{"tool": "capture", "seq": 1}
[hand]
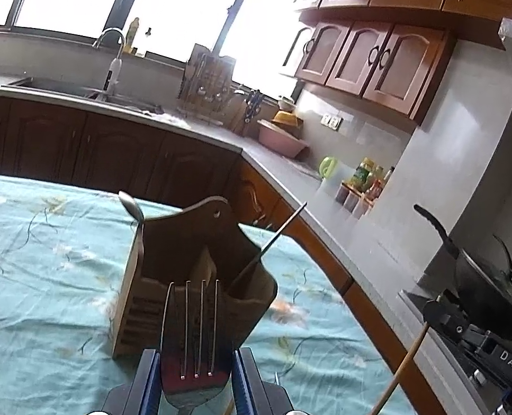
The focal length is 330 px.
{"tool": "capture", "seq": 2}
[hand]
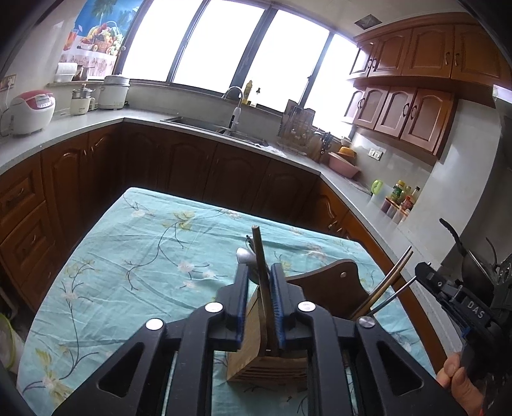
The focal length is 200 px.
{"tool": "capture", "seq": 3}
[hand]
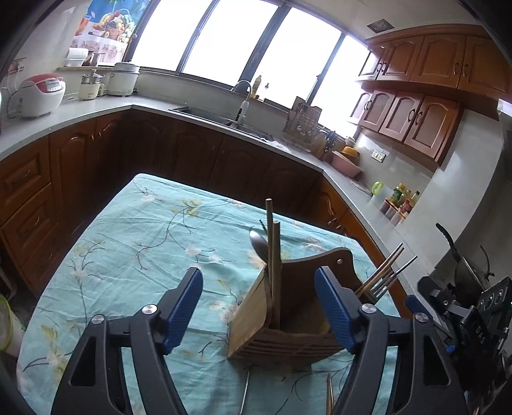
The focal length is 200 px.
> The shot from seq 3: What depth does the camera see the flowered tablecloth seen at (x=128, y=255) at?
10.5 inches.
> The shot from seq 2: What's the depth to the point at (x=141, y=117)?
40.2 inches.
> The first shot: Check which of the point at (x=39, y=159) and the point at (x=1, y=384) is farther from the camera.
The point at (x=39, y=159).
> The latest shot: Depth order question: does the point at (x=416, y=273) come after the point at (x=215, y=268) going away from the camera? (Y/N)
Y.
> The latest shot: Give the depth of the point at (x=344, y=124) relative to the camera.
70.0 inches.
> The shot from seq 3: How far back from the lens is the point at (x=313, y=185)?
53.7 inches.
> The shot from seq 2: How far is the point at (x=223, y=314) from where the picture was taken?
2.9 inches.
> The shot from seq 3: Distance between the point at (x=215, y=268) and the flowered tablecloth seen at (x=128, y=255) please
6.0 inches.
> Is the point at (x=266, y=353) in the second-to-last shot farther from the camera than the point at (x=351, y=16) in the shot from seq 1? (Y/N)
N.
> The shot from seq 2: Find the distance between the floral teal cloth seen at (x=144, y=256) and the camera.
11.6 inches.
